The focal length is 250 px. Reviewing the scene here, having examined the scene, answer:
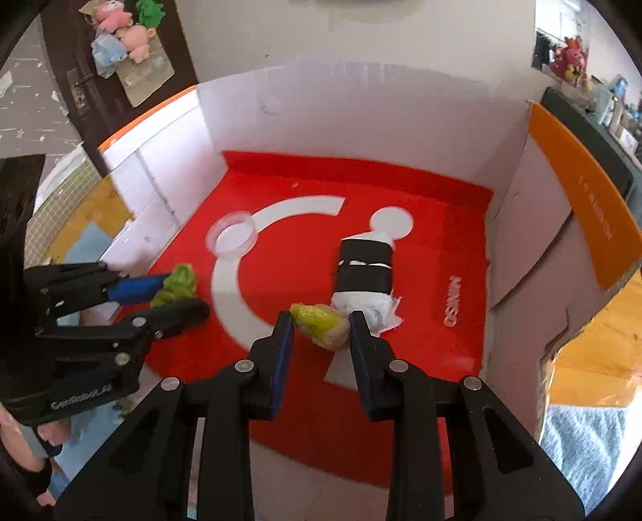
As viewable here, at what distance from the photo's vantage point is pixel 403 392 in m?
0.064

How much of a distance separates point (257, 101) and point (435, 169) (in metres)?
0.153

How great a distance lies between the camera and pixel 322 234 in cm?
17.9

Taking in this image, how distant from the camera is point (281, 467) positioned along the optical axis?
0.290 feet

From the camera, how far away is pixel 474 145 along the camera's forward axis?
5.24 inches

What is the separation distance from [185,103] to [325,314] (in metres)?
0.210

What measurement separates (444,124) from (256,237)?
158 millimetres

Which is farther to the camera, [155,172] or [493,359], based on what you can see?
[155,172]

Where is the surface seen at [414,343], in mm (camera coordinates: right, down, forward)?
(53, 47, 124)

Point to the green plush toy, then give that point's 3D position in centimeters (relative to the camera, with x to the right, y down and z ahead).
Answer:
[179, 282], at (-8.6, 1.5, 13.6)

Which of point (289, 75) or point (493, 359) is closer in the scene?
point (493, 359)

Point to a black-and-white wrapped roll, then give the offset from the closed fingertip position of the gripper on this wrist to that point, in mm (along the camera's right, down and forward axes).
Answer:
(365, 272), offset (25, -29, 8)

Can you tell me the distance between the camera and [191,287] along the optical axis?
14.2 centimetres

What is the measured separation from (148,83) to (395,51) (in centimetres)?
116.8

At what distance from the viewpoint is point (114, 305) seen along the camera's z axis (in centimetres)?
14.4

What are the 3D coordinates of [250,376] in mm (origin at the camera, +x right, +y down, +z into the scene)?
(-22, 38, 72)

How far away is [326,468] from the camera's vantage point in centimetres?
8.8

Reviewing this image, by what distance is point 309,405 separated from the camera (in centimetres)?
11.1

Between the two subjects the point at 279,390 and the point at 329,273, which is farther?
the point at 329,273
